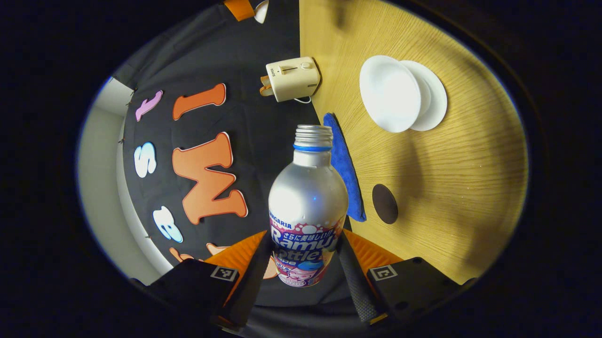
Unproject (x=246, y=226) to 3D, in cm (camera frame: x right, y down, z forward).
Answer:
(-19.0, 22.1, 47.0)

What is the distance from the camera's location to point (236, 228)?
467 mm

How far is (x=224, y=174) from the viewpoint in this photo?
1.564 feet

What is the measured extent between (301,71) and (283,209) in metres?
0.420

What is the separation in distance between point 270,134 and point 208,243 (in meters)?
0.565

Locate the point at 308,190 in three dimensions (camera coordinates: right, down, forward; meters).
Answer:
(0.004, 0.013, 0.089)

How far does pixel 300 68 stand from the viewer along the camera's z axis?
0.327m

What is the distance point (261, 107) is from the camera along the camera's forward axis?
54.8 centimetres

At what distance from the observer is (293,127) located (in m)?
0.543

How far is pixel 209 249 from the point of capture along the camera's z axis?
18.47 inches

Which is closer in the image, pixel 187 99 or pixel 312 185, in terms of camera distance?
pixel 312 185

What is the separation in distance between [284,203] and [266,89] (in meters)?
0.471

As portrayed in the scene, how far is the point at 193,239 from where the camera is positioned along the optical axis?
469 millimetres

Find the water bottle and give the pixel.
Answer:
(307, 207)

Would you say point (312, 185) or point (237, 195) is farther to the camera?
point (237, 195)

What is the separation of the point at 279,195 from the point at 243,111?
1.884 feet

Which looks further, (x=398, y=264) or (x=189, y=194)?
(x=189, y=194)

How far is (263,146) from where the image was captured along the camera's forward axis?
1.689 feet
